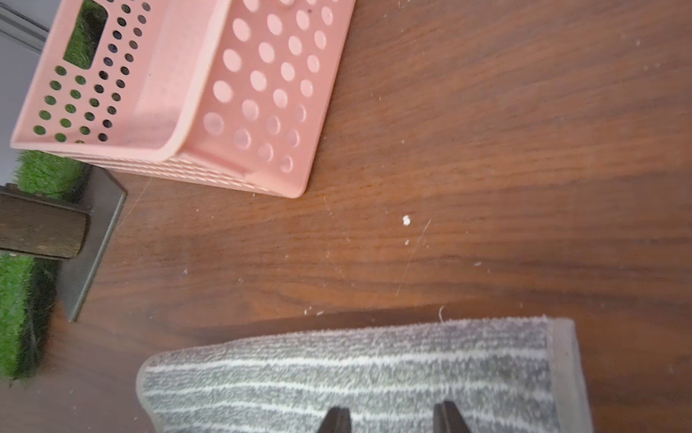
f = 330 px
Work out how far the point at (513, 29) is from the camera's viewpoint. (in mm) Its depth is about 160 millimetres.
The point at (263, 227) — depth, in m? It's 0.238 metres away.
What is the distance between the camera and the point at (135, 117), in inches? That's 16.5 inches.
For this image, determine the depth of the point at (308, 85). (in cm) Roughly 20.8 centimetres.
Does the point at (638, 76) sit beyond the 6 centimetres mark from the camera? yes
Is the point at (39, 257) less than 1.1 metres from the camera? yes
